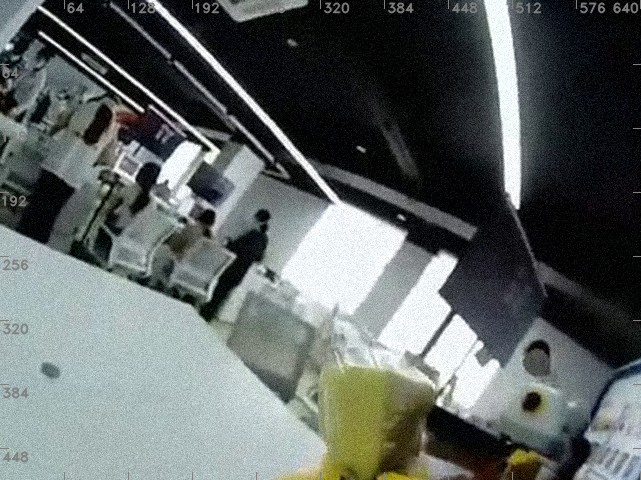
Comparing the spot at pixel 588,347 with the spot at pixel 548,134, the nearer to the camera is the spot at pixel 548,134.
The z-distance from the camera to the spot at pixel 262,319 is one hundred fifty centimetres.
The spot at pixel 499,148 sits two hundred sixty centimetres from the camera.
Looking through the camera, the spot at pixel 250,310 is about one hundred forty-eight centimetres away.
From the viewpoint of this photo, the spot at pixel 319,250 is five hundred twenty-nine centimetres away.
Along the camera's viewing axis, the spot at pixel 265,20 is two hundred seventy-three centimetres out.
